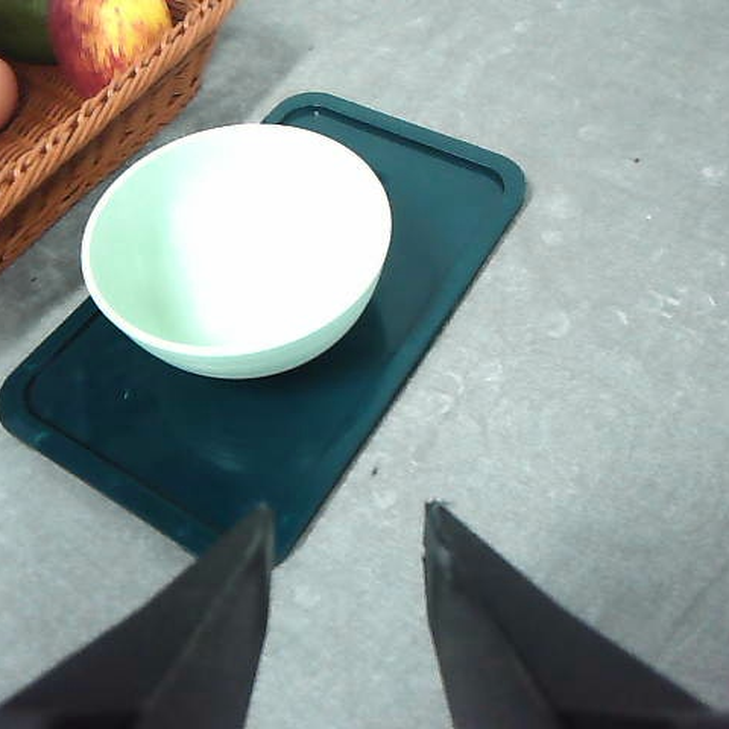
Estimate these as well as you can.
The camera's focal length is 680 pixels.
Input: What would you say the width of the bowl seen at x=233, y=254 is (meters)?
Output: 0.130
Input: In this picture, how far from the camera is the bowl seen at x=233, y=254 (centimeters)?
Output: 35.1
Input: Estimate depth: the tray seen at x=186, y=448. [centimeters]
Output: 31.0
